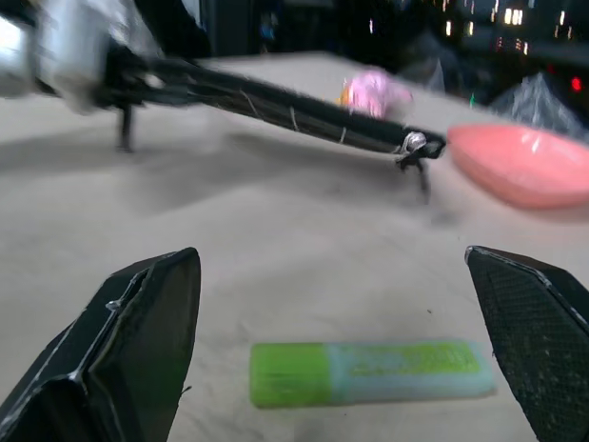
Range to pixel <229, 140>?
Pixel <229, 140> sits about 37.5 cm away.
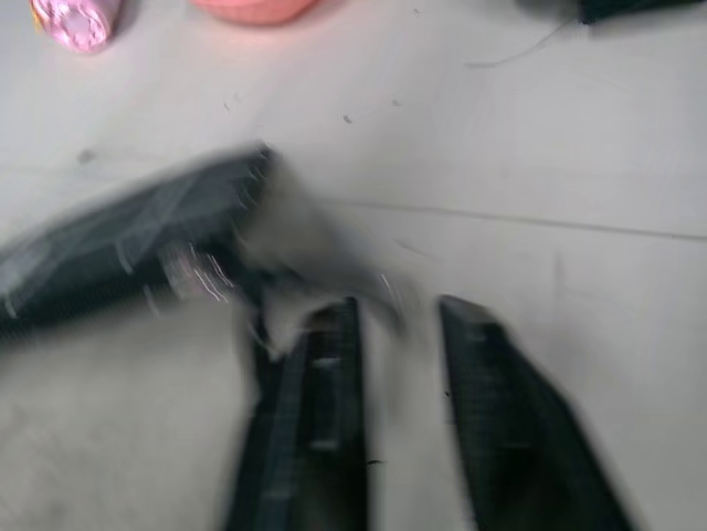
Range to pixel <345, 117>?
Pixel <345, 117> sits about 23.0 cm away.
